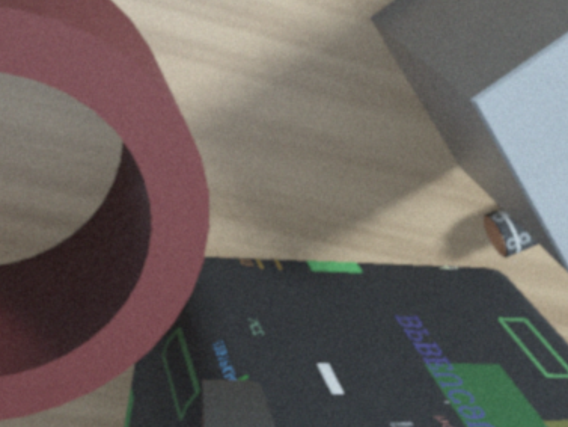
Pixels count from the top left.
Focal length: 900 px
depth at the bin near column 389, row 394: 22.6 cm
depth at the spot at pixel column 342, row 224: 27.2 cm
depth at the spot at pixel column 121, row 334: 21.0 cm
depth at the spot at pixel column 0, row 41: 16.7 cm
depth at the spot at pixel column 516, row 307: 27.8 cm
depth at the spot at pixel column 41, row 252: 24.7 cm
